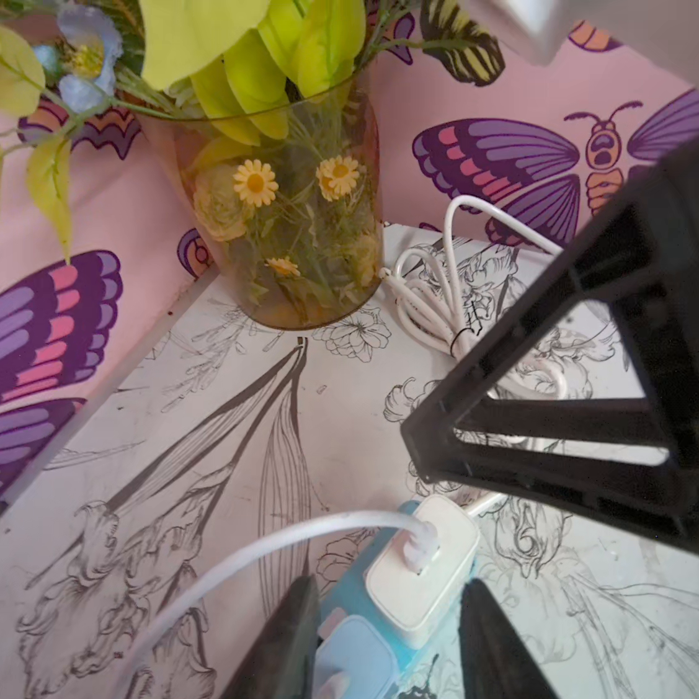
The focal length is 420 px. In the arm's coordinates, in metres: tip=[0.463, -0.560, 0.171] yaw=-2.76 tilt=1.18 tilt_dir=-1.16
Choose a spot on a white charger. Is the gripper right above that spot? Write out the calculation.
White charger: pixel (412, 595)
Where the gripper would land: (408, 659)
Error right in the picture ≈ 0.003 m
Error up in the picture ≈ 0.015 m
Picture right, in the arm's axes = (cos(yaw), sin(yaw)) = (cos(-2.76), sin(-2.76)) = (-0.928, -0.372)
Picture up, in the arm's axes = (-sin(yaw), cos(yaw)) = (0.372, -0.928)
Move = error right × picture right + error up × picture up = 0.003 × (-0.928, -0.372) + 0.015 × (0.372, -0.928) = (0.003, -0.015) m
Goal = tip + move = (0.463, -0.560) + (0.003, -0.015) = (0.466, -0.575) m
Length of the move = √(0.003² + (-0.015)²) = 0.015 m
Lined up (within 0.02 m)? 0.015 < 0.02, so yes
